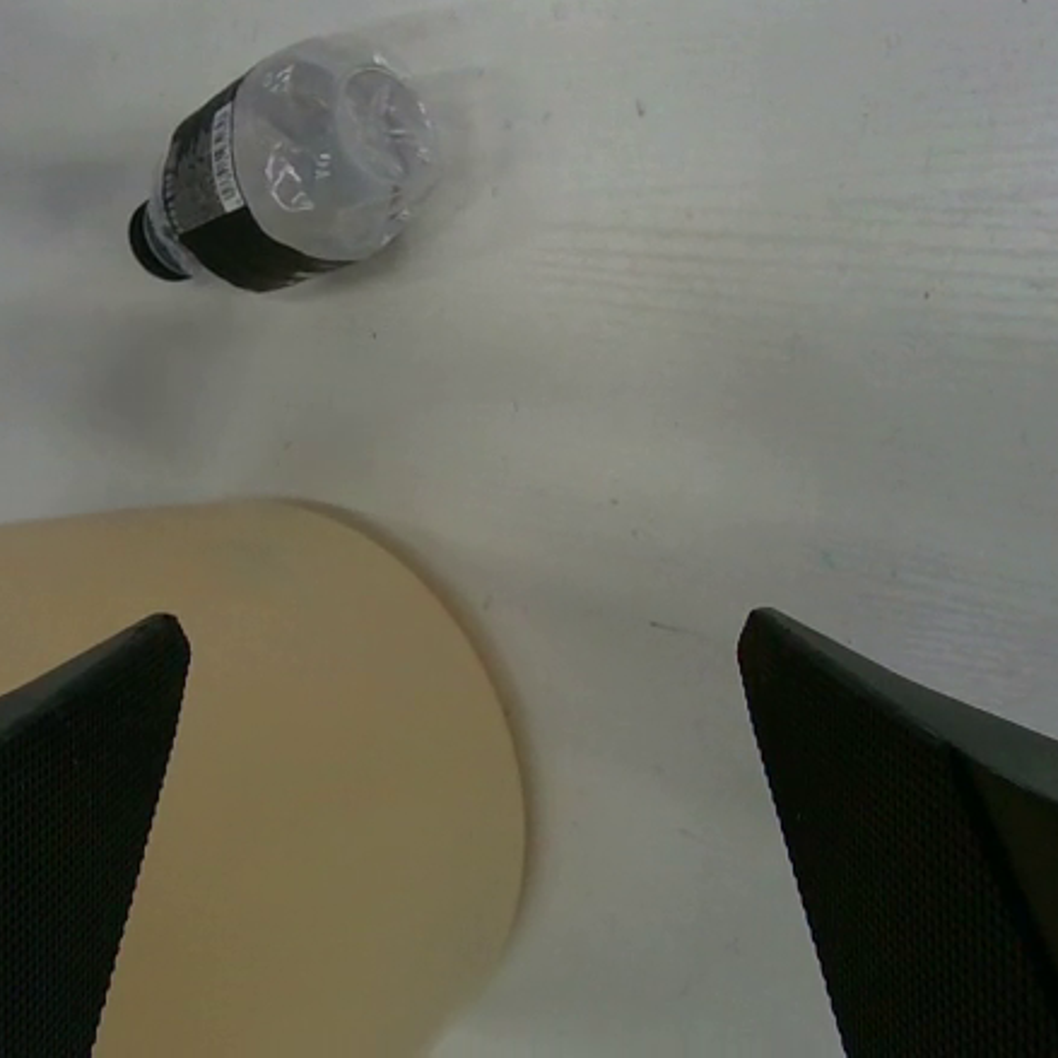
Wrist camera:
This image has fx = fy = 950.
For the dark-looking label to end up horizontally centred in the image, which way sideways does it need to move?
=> right
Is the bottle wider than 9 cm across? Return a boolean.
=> false
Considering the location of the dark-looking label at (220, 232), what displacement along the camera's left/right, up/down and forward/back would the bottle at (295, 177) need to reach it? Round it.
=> left: 3 cm, down: 1 cm and forward: 3 cm
